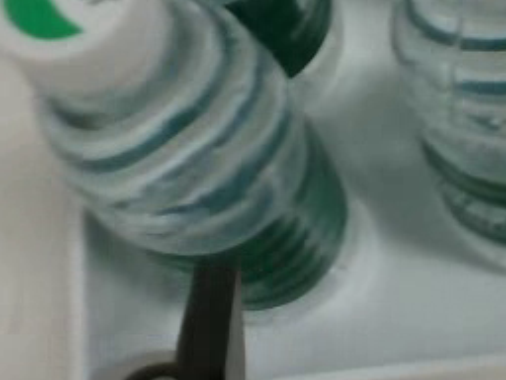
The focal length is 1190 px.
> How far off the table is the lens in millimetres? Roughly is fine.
389 millimetres
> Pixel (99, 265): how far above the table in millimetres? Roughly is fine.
68 millimetres
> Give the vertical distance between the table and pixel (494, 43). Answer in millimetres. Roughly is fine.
158 millimetres
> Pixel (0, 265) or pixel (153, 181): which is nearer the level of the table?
pixel (0, 265)
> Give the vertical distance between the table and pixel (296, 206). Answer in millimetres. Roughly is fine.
89 millimetres
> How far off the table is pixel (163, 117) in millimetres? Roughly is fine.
156 millimetres
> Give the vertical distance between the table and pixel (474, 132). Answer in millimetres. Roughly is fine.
127 millimetres
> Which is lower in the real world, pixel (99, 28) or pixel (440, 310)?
pixel (440, 310)
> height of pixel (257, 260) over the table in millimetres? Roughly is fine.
81 millimetres
